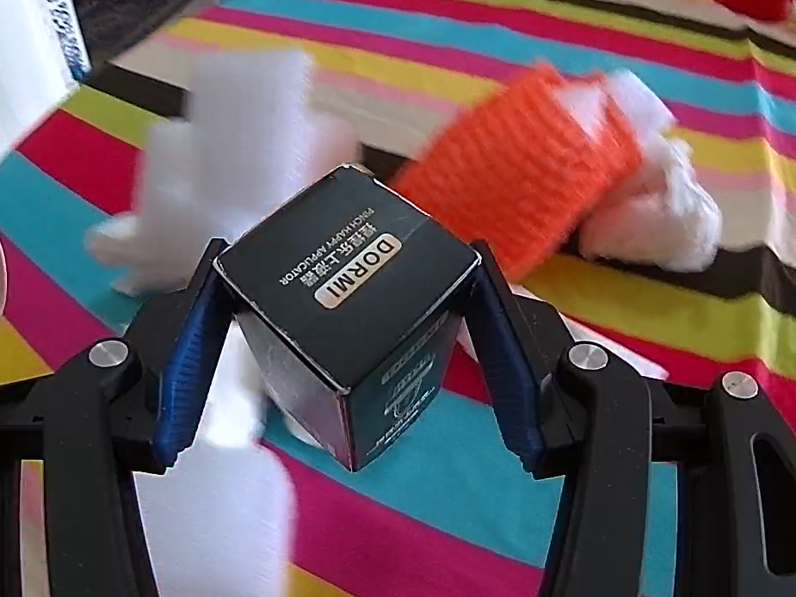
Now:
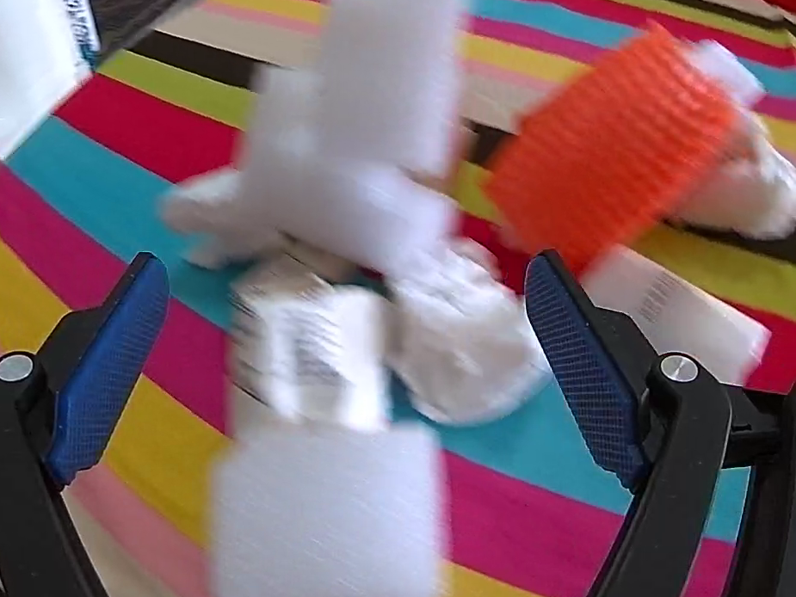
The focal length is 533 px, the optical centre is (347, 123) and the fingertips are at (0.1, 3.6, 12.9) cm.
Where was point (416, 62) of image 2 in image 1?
[270, 120]
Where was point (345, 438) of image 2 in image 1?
[202, 453]
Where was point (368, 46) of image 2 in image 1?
[231, 105]
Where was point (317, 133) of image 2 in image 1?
[195, 181]
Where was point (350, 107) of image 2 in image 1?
[219, 159]
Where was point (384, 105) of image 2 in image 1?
[245, 158]
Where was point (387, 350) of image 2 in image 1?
[262, 377]
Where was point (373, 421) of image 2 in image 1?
[243, 439]
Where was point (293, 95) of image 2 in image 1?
[175, 146]
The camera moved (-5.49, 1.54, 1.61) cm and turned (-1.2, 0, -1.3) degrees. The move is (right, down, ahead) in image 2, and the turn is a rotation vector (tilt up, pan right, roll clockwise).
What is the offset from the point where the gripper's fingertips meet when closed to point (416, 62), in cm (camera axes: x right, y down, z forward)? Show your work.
Match in image 1: (270, 120)
Lens distortion: small
With the camera's turn undone = (270, 120) rotated by (1.2, 0, 1.3) degrees = (270, 107)
Shift in x = 270 - 416 = -146 px
Pixels from centre = 270 - 347 = -77 px
Depth = (focal length * move right - pixels from centre * move ahead) / shift = (533 * (-5.49) - (-77) * 1.61) / (-146) = (-2926.17 - (-123.97)) / (-146) = -2802.2 / (-146) = 19.2 cm
Right of the camera = (x - centre x) * depth / focal length = (416 - 347) * 19.2 / 533 = 2.5 cm
Down from the camera = (y - centre y) * depth / focal length = (62 - 123) * 19.2 / 533 = -2.2 cm
From the fingertips = (right, down, depth) - fingertips = (2.5, -2.2, 19.2) - (0.1, 3.6, 12.9) = (2.4, -5.8, 6.3) cm
Is that point where the fingertips would close? no
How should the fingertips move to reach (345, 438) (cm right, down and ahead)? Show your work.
Match in image 1: (202, 453)
Lens distortion: too large to triangulate
Depth by eye ≈ 14.3 cm
Right of the camera ≈ -0.1 cm
Down from the camera ≈ 9.7 cm
From the fingertips = (right, down, depth) - fingertips = (-0.1, 9.7, 14.3) - (0.1, 3.6, 12.9) = (-0.2, 6.1, 1.4) cm
Is that point where the fingertips would close? no
